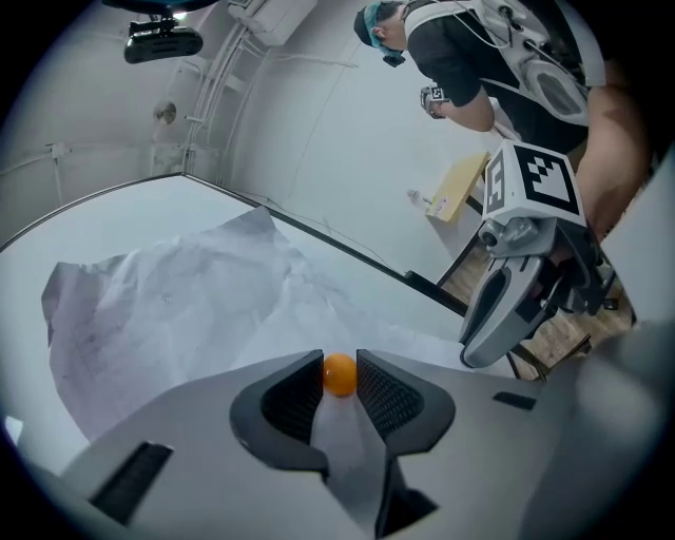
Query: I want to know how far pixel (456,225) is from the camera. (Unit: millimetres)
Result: roughly 1425 mm
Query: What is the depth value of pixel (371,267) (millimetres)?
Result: roughly 274 mm
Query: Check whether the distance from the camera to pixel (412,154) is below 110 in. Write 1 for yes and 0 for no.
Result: 1
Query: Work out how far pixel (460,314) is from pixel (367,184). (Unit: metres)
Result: roughly 1.53 m
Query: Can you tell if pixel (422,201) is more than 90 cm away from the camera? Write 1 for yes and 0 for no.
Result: 1
